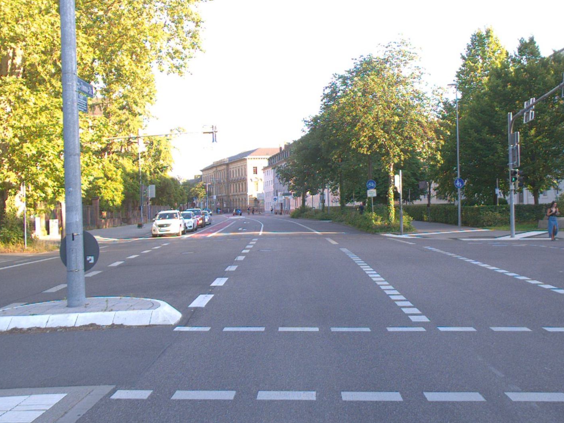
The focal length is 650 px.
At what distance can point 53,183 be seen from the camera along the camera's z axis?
1222 inches

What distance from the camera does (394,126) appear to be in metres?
35.8

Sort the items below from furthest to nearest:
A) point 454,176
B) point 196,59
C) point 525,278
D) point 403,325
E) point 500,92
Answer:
point 454,176, point 500,92, point 196,59, point 525,278, point 403,325

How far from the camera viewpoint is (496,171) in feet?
132

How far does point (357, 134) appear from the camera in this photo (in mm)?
37410

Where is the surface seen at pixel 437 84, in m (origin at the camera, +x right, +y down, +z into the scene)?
(8.42, -6.59, 34.60)

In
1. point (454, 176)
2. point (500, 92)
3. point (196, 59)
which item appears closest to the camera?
point (196, 59)

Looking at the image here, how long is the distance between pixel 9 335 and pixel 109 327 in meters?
1.22

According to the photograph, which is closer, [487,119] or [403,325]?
[403,325]

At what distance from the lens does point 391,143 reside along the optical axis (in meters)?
35.8

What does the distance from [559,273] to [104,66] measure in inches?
969

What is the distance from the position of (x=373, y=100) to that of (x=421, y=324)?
98.3 ft

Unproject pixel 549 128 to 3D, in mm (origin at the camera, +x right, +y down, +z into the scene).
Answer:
(15718, -4651, 37049)

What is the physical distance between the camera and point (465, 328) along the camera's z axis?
808 centimetres

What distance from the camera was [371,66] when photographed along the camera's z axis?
119ft

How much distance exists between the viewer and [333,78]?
145 feet

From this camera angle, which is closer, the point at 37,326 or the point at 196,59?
the point at 37,326

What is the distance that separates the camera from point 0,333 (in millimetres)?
8676

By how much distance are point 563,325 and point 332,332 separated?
307 centimetres

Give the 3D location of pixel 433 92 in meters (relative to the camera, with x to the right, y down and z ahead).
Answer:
(8.32, -6.17, 34.83)

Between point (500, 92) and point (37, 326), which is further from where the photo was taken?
point (500, 92)

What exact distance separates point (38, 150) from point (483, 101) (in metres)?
26.0

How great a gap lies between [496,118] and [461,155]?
740 centimetres
